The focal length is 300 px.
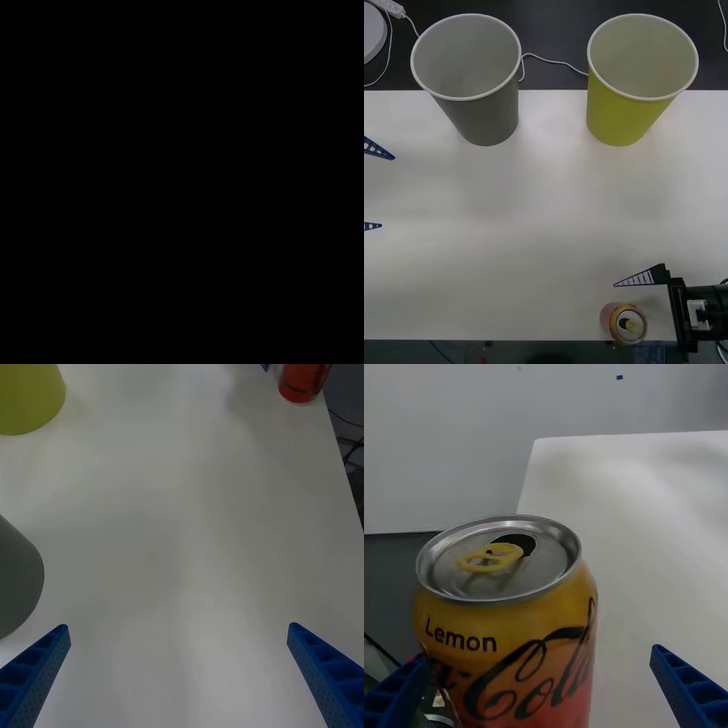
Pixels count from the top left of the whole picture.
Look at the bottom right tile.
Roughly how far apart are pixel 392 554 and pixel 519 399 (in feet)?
4.468

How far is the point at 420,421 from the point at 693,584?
1.669 m

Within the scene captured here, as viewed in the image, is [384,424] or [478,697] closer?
[478,697]

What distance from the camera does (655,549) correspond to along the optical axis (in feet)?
1.126

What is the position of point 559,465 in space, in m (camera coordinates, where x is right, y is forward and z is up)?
(0.029, 0.665, 0.175)

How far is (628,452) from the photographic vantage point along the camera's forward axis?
2.400 feet

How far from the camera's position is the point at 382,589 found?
5.791 feet

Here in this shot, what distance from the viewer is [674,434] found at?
88.0cm

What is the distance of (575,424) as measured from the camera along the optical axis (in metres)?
1.548

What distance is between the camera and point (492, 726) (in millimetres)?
105

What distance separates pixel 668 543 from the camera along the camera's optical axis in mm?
356

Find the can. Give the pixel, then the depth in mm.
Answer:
[508,651], 89 mm

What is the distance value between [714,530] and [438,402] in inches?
60.32

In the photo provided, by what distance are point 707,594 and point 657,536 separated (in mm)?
114

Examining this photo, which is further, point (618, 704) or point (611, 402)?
point (611, 402)

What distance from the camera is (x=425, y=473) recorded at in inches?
69.47

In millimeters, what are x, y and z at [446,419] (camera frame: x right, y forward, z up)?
(-510, 1576, 654)

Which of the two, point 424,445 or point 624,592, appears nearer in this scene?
point 624,592
